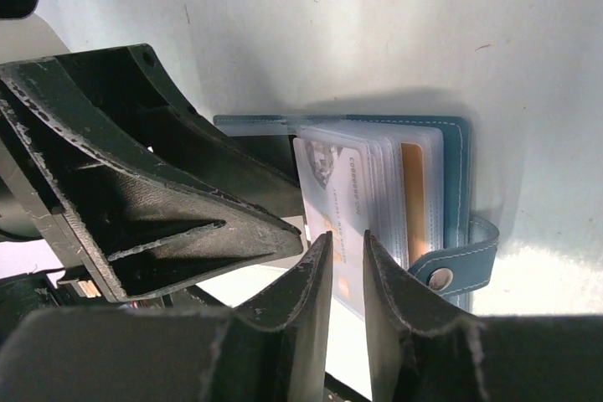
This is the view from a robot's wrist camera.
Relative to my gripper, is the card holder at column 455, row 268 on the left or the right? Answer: right
